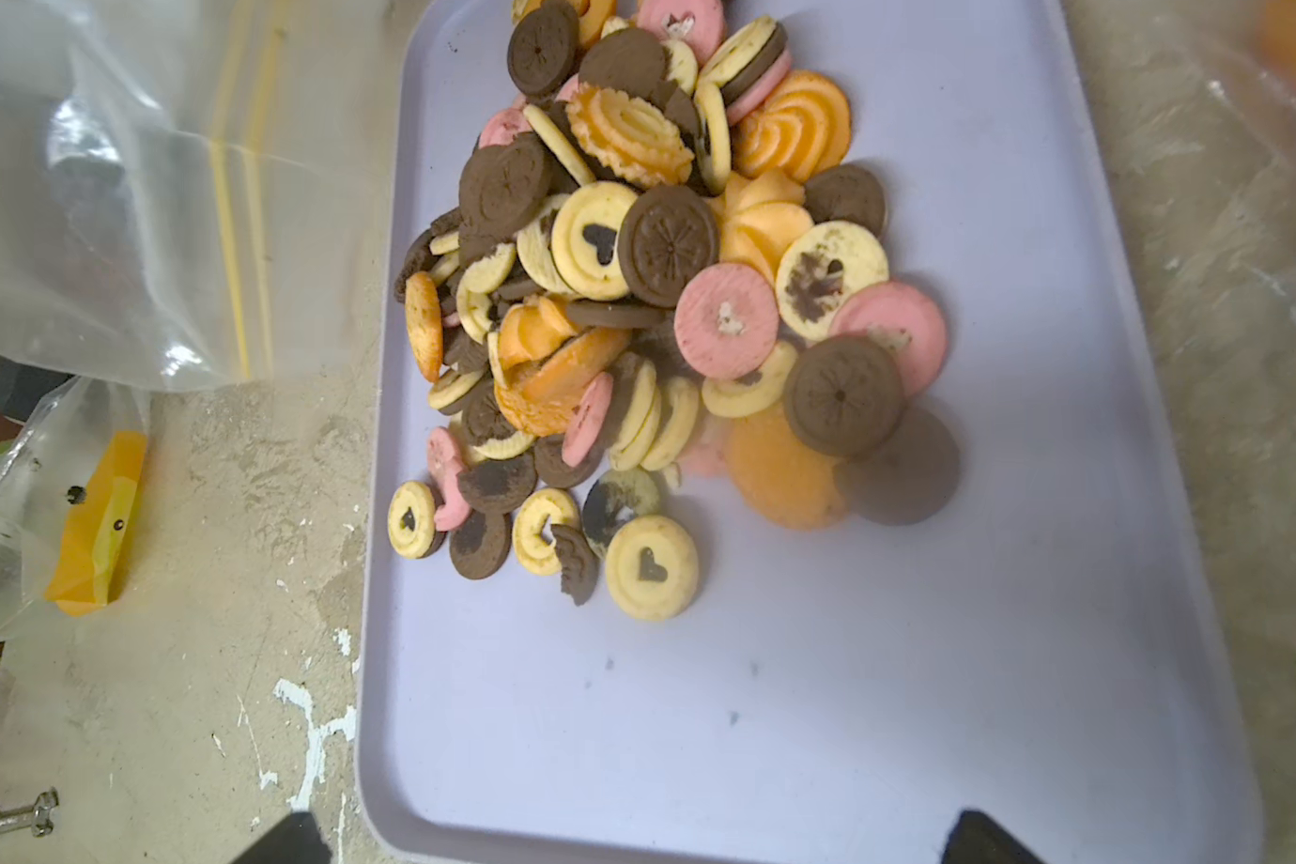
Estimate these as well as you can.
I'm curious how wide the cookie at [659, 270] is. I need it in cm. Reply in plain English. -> Maybe 3.1 cm.
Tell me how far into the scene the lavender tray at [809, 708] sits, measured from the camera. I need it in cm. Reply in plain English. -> Close to 17.2 cm.
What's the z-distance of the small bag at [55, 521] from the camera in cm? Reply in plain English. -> Depth: 39.8 cm.
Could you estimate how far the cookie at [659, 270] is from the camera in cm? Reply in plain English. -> That's 18.2 cm.
